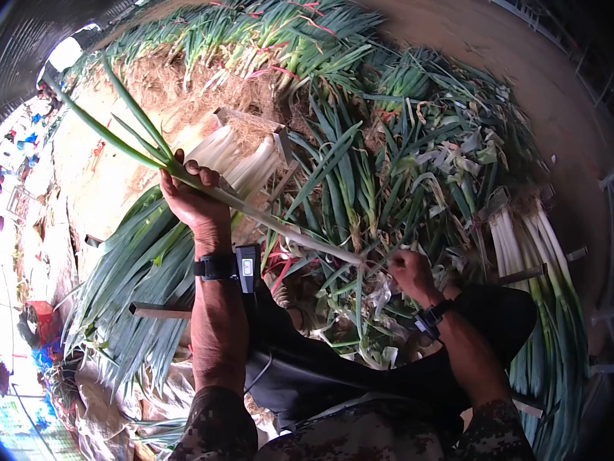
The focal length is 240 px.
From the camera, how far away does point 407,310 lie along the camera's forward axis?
29.42 inches

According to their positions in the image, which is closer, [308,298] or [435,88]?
[308,298]

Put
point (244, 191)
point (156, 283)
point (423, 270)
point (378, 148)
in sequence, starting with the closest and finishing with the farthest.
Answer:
point (423, 270)
point (156, 283)
point (244, 191)
point (378, 148)

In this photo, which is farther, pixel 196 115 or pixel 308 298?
pixel 196 115

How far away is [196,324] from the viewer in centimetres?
29.5

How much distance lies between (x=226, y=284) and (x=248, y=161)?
481 millimetres

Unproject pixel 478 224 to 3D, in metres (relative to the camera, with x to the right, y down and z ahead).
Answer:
(0.571, -0.018, 0.628)

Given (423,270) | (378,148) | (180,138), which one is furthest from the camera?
(180,138)

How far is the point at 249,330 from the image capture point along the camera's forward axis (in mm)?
340

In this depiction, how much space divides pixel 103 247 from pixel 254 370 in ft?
1.792

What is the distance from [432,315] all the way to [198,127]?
141.8 cm

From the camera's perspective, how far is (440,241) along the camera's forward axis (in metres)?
0.774

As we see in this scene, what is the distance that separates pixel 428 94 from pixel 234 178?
1047 millimetres

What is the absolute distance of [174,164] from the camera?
31.3 centimetres

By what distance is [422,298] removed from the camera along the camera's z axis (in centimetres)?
38.1

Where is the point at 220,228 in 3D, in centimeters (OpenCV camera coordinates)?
(-12.5, -0.3, 32.7)

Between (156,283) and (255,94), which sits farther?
(255,94)

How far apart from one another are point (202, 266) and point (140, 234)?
38.8cm

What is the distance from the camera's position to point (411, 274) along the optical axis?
408 millimetres

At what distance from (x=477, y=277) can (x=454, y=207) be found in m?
0.288

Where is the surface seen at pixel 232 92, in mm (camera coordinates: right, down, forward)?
(-401, -763, 1093)

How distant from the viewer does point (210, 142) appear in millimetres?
716

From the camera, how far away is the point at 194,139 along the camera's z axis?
1.161 metres
